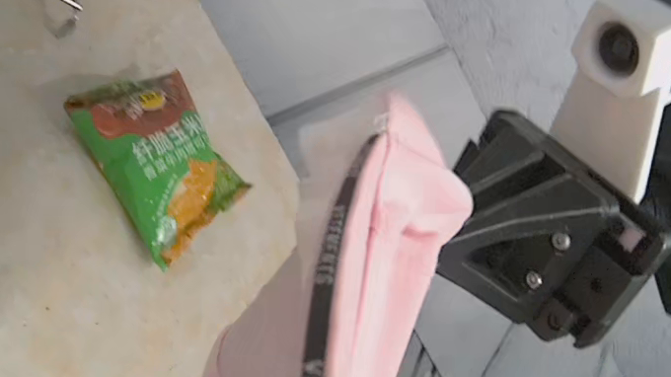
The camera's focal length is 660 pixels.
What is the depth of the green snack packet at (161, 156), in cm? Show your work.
True span ≈ 12.9 cm
Endpoints: (116, 82), (204, 226)
Apparent span = √((204 − 116)² + (226 − 82)²) = 169 px
Distance from the camera = focal length × true span / apparent span = 660 × 12.9 / 169 = 50.4 cm
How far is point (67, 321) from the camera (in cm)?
44.1
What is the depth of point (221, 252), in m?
0.598
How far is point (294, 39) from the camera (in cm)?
76.0
